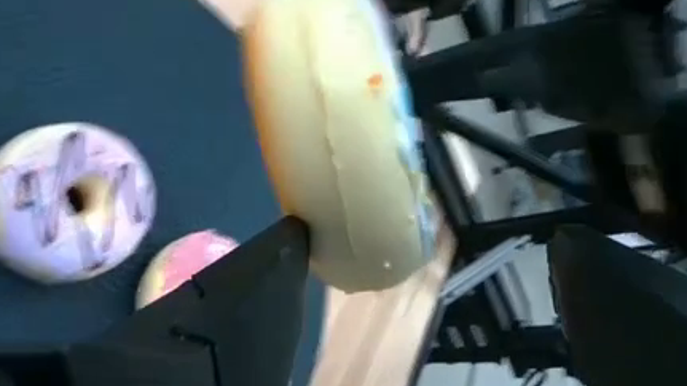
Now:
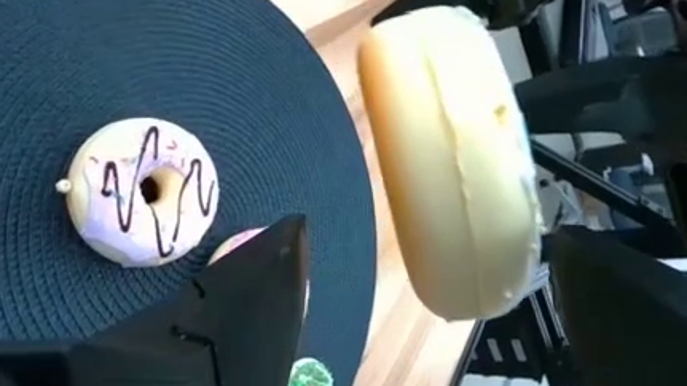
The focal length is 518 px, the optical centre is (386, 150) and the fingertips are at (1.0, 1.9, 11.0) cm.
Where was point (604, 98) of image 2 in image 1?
[502, 62]
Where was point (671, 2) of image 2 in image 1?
out of view
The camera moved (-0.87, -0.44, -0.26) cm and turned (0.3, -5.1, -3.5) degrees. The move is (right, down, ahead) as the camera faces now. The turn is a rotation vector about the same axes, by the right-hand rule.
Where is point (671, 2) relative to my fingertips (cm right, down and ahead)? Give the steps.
Match in image 1: out of view, so can't triangulate
Depth by eye ≈ 14.1 cm
Right of the camera = (x − centre x) × depth / focal length = (671 − 386) × 14.1 / 518 = 7.8 cm
Down from the camera = (y − centre y) × depth / focal length = (2 − 150) × 14.1 / 518 = -4.0 cm
Offset = (right, down, depth) − fingertips = (7.8, -4.0, 14.1) − (1.0, 1.9, 11.0) = (6.8, -5.9, 3.1) cm
Between the fingers? no
